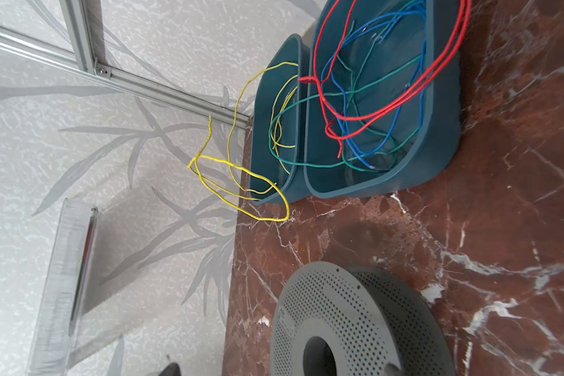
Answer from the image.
Q1. If this photo were flipped vertically, which side would the blue bin at column 423, row 158 be on, left or right?
A1. Right

Q2. In the unaltered camera image, is the grey spool at column 353, row 321 to the right or left of the gripper?
A2. Right

